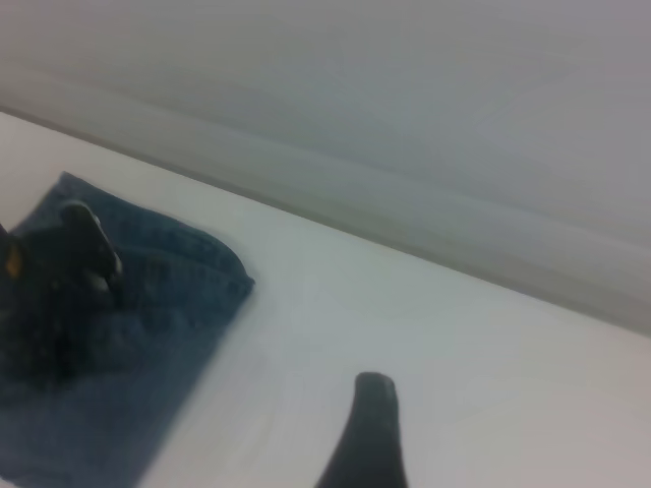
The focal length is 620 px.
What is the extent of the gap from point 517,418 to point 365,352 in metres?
0.157

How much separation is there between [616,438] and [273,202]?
45.7 cm

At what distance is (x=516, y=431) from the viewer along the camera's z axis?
0.592 meters

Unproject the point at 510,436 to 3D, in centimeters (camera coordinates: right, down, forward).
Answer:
(18.0, 17.7, 59.0)

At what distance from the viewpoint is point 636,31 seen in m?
0.460

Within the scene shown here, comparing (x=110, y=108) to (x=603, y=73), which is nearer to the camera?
(x=603, y=73)

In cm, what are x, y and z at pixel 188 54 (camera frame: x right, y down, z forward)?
(-13.9, -20.8, 66.1)

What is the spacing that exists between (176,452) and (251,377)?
9.7 cm

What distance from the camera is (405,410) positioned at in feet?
1.975

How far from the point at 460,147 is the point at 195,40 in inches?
11.47

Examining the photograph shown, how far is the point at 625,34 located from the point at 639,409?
35.4cm

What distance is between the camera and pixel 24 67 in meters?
0.800

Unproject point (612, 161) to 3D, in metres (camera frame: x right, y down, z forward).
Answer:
(0.271, -0.082, 0.577)

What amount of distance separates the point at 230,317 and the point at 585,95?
0.393m

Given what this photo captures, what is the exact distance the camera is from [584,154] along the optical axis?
583mm

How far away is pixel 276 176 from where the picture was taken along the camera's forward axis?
769 millimetres

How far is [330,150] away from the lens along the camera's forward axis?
0.711 meters

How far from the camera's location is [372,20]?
0.530 metres

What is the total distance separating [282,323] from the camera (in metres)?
0.648

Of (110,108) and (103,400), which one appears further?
(110,108)

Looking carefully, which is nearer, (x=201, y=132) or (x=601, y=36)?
(x=601, y=36)
